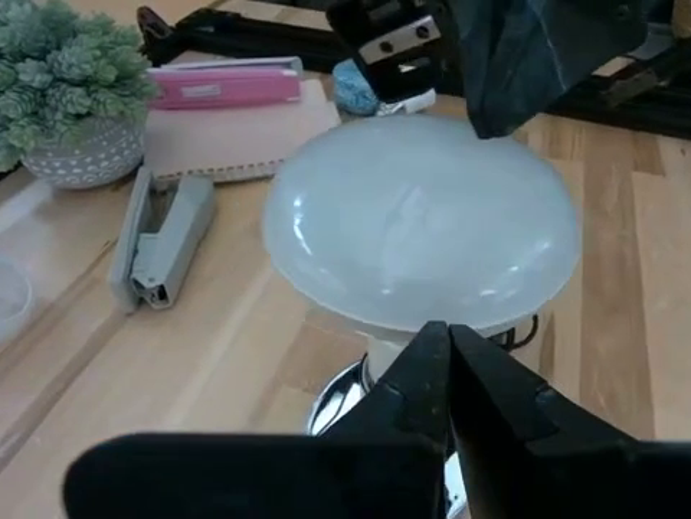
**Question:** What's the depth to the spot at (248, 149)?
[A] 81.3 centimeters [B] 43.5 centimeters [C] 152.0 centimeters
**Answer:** B

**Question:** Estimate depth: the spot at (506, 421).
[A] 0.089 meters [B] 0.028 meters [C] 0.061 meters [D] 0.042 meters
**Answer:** C

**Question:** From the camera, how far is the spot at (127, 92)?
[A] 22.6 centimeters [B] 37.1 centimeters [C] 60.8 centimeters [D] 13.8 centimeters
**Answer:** B

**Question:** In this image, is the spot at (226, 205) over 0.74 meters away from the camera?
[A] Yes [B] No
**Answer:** B

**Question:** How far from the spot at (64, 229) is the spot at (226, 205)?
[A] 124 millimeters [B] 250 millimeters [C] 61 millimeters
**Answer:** A

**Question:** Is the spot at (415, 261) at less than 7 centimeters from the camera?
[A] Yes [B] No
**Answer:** B

